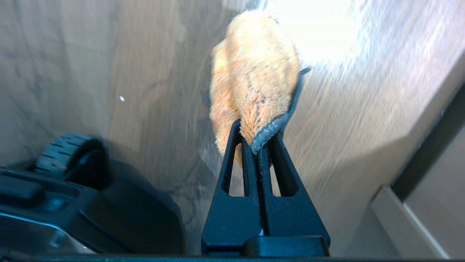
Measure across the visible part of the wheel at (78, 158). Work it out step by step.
True size ~ 13.4 cm
Edge pixels: (44, 149), (106, 166)
Apparent size = sqrt((106 - 44)**2 + (166 - 149)**2) = 64 px
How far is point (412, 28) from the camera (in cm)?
38.4
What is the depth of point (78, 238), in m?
0.31
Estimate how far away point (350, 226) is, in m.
0.55
